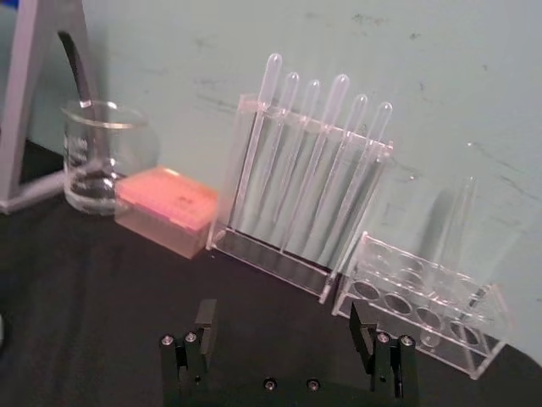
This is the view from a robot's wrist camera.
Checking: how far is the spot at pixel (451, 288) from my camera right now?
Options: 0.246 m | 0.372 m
0.372 m
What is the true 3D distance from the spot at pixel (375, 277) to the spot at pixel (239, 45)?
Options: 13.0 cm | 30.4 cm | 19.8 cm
30.4 cm
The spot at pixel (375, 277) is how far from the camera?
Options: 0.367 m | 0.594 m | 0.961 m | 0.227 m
0.367 m
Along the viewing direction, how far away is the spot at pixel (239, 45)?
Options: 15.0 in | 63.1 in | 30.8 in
15.0 in
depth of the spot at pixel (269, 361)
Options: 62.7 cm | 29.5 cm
29.5 cm
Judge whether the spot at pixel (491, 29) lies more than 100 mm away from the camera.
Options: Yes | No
Yes
